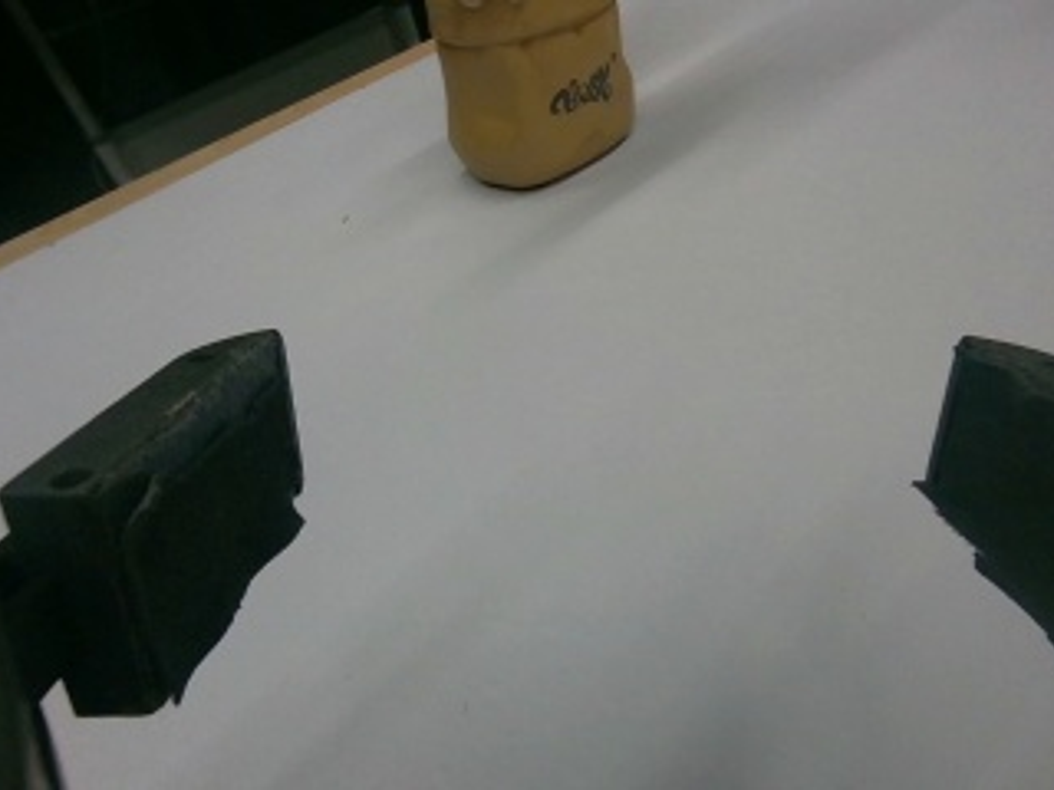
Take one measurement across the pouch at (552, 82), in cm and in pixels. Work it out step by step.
Physical size ≈ 7.9 cm
Edge pixels: (446, 101), (628, 69)
Apparent size = √((628 − 446)² + (101 − 69)²) = 185 px
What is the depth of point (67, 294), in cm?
32.7
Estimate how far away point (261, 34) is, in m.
1.615
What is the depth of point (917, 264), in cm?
22.5
